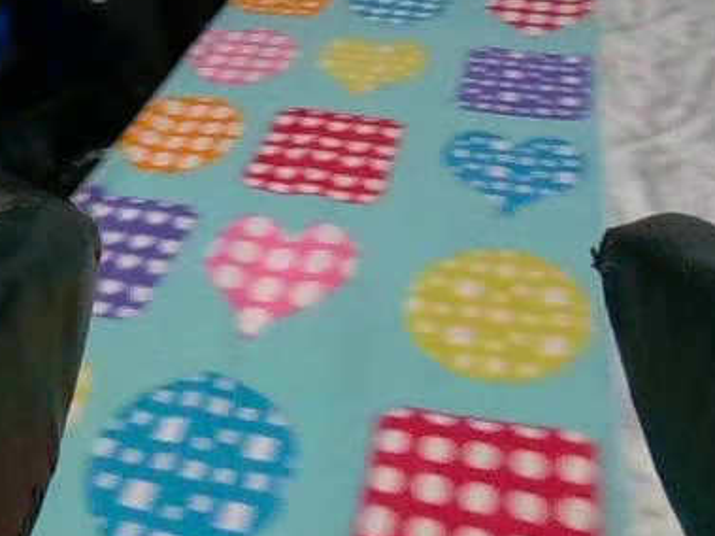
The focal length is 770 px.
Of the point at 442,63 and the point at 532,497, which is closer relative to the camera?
the point at 532,497

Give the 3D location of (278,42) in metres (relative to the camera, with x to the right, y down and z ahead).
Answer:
(-0.094, -0.270, 0.900)

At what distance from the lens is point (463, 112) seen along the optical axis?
0.78 meters

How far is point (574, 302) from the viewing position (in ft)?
1.92

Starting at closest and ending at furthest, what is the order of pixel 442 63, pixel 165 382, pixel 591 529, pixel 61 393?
pixel 61 393
pixel 591 529
pixel 165 382
pixel 442 63

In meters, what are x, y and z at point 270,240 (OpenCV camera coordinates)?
(-0.074, -0.023, 0.650)

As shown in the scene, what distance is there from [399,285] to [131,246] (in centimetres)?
23.3

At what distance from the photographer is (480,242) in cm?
63.9

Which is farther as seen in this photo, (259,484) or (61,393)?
(259,484)

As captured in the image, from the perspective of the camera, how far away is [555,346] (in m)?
0.56

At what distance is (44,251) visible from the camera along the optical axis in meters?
0.08

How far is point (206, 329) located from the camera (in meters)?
0.58

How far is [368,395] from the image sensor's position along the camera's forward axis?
530 mm

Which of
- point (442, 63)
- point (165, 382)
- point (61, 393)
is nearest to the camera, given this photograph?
point (61, 393)

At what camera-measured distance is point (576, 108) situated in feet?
2.57

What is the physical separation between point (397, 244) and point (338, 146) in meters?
0.15

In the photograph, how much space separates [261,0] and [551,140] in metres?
0.45

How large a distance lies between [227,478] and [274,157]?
345 millimetres

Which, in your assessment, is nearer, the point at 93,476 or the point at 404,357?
the point at 93,476

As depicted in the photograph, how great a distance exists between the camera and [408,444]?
1.645 feet

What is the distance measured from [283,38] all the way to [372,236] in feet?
1.23

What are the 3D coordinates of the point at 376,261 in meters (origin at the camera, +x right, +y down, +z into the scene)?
(0.015, -0.005, 0.626)

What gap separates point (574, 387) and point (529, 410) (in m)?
0.04
